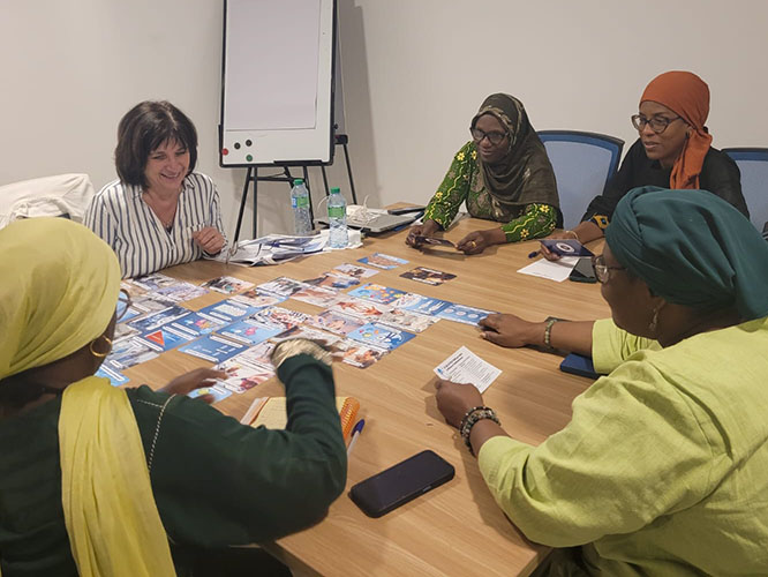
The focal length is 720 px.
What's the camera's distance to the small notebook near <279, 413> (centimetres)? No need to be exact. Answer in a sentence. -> The distance from the camera to the small notebook near <279, 413> is 123 cm.
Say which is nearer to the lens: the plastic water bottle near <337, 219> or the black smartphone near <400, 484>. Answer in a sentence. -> Looking at the plastic water bottle near <337, 219> and the black smartphone near <400, 484>, the camera sits closer to the black smartphone.
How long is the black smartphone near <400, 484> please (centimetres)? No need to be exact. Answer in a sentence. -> The span of the black smartphone near <400, 484> along its longest direction is 16 cm.
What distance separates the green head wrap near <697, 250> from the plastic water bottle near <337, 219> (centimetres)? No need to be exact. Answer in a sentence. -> A string stretched from the green head wrap near <697, 250> to the plastic water bottle near <337, 219> would measure 137 cm.
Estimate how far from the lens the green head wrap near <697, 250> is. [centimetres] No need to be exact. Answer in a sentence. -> The green head wrap near <697, 250> is at a depth of 97 cm.
